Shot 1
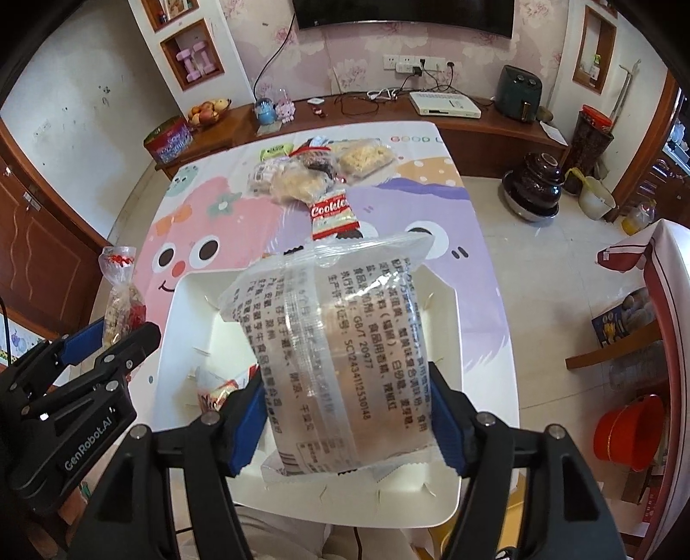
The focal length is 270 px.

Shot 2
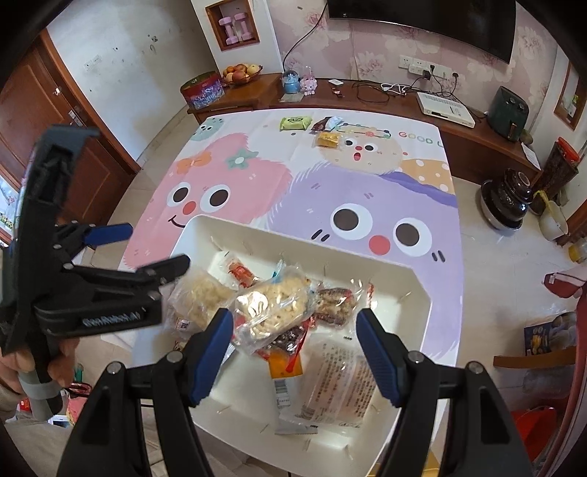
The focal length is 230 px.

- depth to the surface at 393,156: 15.0 inches
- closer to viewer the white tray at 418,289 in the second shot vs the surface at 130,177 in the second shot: the white tray at 418,289 in the second shot
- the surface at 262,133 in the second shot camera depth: 18.6 inches
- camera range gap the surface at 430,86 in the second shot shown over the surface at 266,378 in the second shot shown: 25.0 inches
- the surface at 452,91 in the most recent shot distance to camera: 33.4 inches
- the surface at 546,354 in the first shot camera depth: 33.1 inches
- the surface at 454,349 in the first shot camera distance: 8.4 inches
